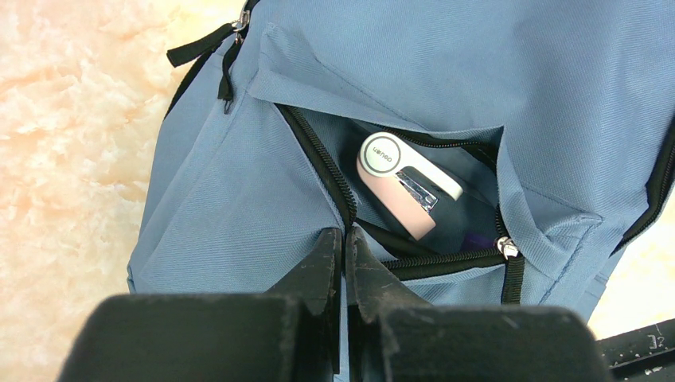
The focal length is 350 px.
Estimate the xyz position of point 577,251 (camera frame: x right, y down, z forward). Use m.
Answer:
(0.127, 0.033, 0.185)

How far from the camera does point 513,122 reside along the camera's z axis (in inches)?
8.51

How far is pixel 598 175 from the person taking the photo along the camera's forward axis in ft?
0.628

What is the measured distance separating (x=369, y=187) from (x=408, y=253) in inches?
1.83

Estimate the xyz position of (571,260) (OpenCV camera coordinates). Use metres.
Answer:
(0.124, 0.038, 0.186)

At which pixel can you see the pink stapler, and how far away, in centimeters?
(397, 181), 19.9 centimeters

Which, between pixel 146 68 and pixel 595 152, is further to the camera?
pixel 146 68

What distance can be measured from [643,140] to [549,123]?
5.7cm

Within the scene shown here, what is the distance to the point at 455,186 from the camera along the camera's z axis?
7.79 inches

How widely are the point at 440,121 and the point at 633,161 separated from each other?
11.4 centimetres

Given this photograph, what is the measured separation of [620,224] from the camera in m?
0.195

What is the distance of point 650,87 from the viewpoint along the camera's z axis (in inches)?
8.05

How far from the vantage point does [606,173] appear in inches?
7.60

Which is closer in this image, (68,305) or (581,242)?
(581,242)

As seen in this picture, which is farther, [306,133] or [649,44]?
[649,44]

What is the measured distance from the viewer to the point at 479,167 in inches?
8.08

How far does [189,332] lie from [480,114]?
22.4cm

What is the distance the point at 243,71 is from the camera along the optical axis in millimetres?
209
